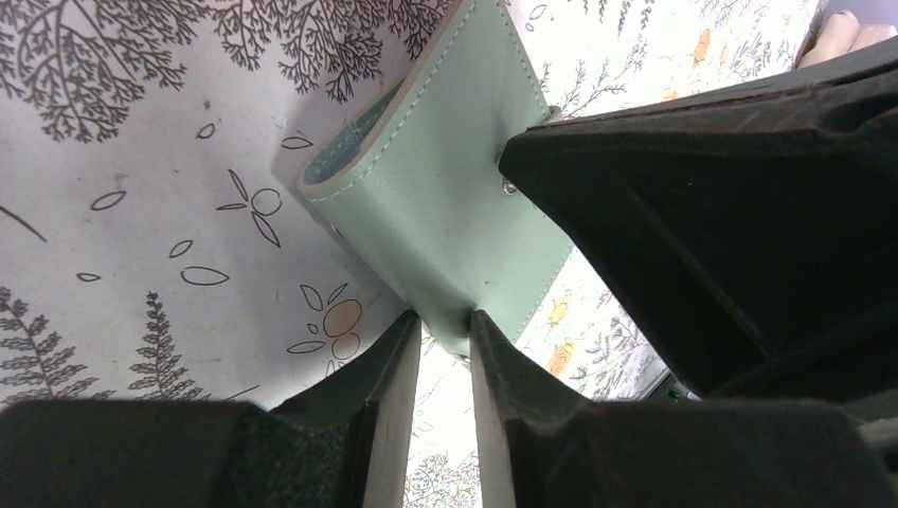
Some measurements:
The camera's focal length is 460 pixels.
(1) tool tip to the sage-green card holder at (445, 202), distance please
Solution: 44 millimeters away.
